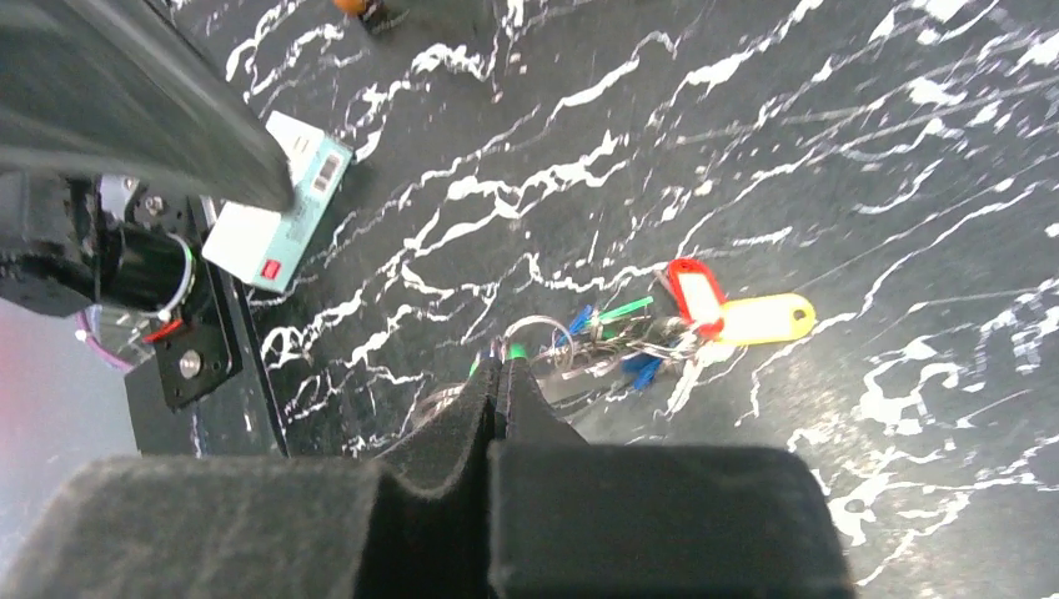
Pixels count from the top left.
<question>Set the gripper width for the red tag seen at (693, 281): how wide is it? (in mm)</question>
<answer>21</answer>
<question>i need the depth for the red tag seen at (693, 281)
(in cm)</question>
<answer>27.2</answer>
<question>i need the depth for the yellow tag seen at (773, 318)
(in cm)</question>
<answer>26.0</answer>
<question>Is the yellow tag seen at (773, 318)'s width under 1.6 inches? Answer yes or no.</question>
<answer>Yes.</answer>
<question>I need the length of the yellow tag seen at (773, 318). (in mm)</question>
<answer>42</answer>
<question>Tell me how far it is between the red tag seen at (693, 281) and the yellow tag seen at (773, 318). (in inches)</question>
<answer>1.6</answer>
